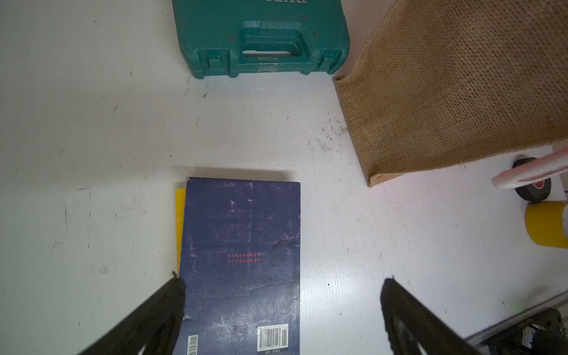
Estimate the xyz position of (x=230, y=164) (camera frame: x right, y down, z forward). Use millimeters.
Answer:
(-75, -17, 283)

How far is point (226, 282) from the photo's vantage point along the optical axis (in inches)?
9.16

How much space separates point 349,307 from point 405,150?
0.762ft

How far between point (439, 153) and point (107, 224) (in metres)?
0.401

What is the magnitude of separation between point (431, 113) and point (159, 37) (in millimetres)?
377

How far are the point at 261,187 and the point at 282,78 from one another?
0.577 feet

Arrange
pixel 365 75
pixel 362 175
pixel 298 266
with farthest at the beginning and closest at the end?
pixel 362 175, pixel 365 75, pixel 298 266

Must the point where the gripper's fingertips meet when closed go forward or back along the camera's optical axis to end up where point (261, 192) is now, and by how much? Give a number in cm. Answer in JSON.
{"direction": "forward", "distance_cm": 16.2}

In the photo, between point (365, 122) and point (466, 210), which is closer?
point (365, 122)

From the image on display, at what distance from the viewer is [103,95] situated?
0.255m

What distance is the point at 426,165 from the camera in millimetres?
240

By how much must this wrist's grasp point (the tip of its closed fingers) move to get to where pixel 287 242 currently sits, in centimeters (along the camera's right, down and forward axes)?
(0.5, 2.9, 16.2)

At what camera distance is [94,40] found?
0.261 m

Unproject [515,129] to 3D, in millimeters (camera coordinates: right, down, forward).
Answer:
(202, -39, 172)

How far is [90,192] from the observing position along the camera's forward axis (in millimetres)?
238

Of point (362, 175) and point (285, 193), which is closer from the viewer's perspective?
point (285, 193)

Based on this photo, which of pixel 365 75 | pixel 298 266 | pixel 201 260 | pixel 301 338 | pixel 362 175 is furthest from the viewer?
pixel 362 175

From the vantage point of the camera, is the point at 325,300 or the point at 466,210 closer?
the point at 325,300

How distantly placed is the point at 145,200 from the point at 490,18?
401 millimetres

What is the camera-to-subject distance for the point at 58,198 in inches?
9.05

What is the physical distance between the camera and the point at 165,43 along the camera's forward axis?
28.4 cm

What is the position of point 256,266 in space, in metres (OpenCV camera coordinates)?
(-0.033, 0.103, 0.243)

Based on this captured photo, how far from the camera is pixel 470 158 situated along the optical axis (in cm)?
19.7

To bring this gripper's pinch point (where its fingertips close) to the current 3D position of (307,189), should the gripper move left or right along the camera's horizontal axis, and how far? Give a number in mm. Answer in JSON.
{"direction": "right", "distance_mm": 38}

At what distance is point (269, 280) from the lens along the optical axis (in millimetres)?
245

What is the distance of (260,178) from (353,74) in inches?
8.32

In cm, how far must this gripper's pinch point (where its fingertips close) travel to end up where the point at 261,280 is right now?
16.4
